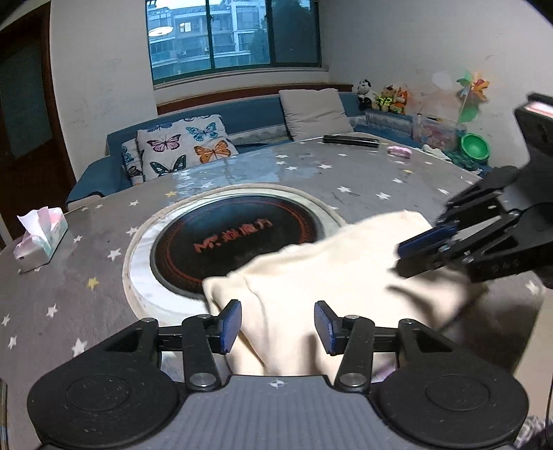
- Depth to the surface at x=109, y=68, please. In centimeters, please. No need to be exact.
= 125
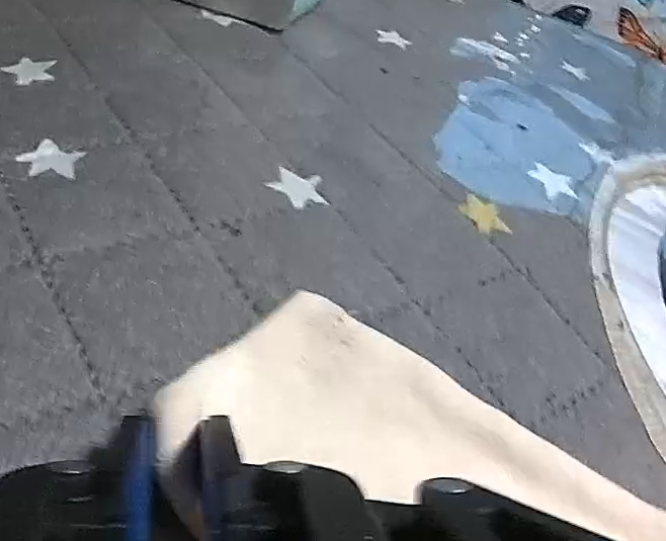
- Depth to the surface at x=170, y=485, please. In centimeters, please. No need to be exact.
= 15
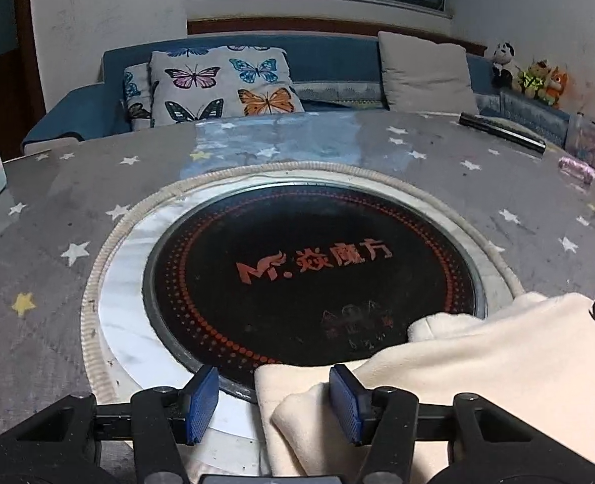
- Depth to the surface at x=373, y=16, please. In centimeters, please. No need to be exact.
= 233
